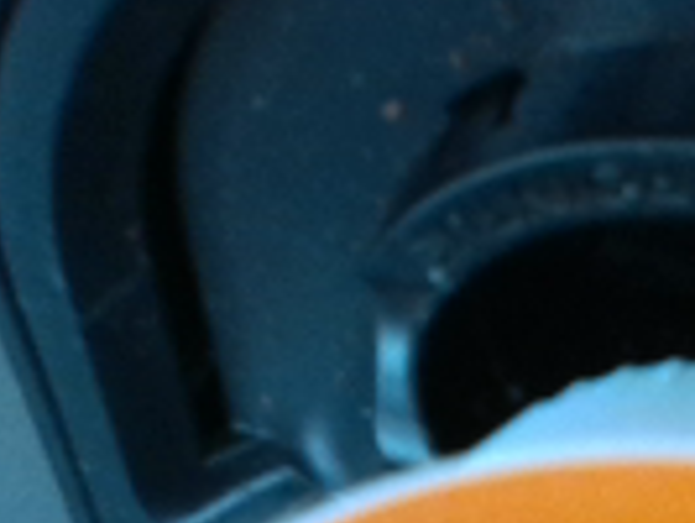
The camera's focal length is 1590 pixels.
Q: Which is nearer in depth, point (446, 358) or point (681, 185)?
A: Point (681, 185)
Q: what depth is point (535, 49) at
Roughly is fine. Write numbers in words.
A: Ten centimetres
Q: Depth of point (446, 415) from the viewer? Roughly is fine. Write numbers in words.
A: Twelve centimetres
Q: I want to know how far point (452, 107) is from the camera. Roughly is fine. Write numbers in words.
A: Eleven centimetres
